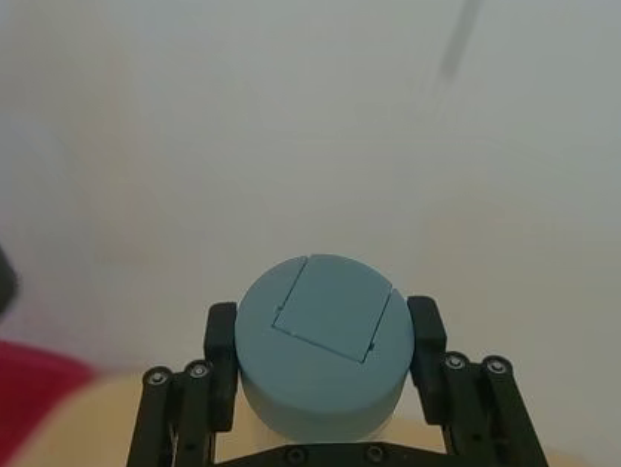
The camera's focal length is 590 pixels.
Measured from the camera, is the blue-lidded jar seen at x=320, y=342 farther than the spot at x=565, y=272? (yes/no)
No

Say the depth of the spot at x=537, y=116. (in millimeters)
292 mm

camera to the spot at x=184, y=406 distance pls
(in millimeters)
142 mm

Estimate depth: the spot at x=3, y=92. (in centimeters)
34.5 cm

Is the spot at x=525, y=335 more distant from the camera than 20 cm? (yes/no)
Yes

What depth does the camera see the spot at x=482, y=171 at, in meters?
0.312 m

